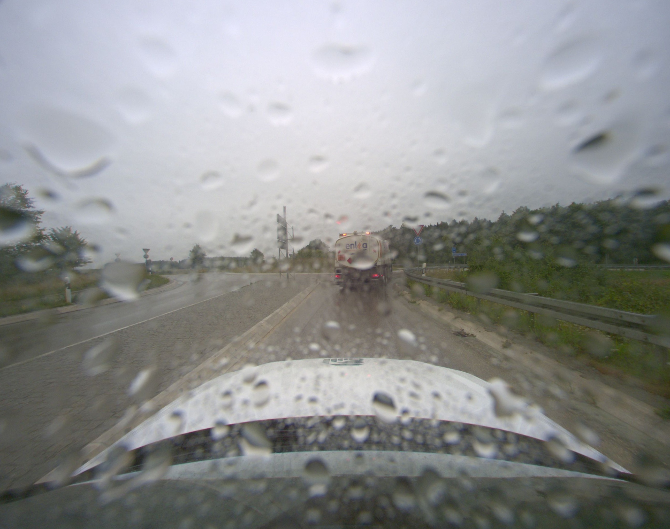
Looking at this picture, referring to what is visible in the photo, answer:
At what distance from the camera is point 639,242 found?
1767 inches

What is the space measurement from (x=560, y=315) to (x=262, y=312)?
638 cm

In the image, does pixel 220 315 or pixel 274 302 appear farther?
pixel 274 302

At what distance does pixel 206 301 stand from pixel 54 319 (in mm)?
6447

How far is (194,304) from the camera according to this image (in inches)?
343

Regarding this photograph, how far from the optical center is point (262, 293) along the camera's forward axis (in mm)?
10732

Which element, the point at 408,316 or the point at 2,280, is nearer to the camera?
the point at 408,316

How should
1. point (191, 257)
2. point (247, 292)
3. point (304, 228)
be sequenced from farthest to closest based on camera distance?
point (191, 257) > point (304, 228) > point (247, 292)

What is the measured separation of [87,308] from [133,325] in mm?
6819

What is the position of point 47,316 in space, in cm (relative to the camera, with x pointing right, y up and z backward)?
(-992, -179, -850)

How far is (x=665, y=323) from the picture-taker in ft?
13.9

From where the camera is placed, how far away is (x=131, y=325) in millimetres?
5821

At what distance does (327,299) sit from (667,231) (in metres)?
64.8

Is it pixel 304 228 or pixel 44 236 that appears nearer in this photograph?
pixel 304 228

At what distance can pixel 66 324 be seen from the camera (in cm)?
1021

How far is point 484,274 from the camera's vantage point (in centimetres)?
1255

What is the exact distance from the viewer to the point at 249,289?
13.0 m

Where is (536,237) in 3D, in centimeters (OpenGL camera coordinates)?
(1848, 239, -2355)

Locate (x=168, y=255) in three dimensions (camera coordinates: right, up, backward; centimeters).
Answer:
(-3194, 132, -4690)

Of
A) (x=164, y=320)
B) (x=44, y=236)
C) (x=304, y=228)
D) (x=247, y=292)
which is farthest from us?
(x=44, y=236)

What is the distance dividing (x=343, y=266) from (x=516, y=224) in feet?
68.5

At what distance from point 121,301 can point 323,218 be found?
10.3 m

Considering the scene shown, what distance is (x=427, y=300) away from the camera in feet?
28.7
